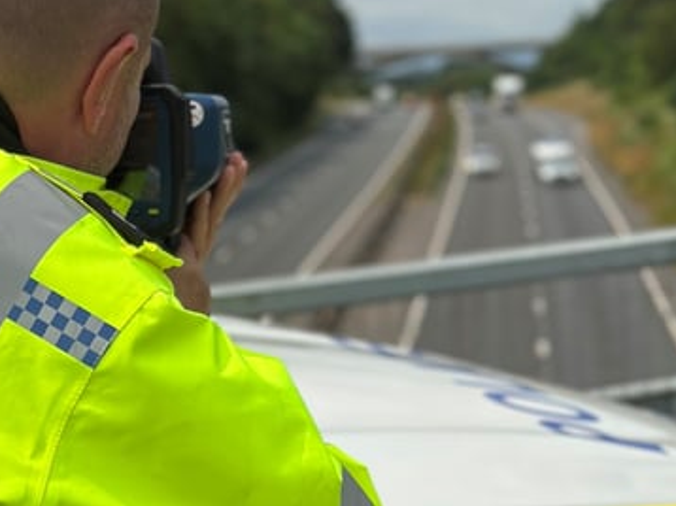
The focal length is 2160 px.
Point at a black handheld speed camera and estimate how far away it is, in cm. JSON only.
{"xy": [170, 151], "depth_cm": 170.8}
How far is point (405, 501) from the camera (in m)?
1.901
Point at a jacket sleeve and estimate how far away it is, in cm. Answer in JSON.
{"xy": [206, 499], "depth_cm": 143.1}
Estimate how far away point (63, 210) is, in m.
1.438
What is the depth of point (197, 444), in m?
1.419
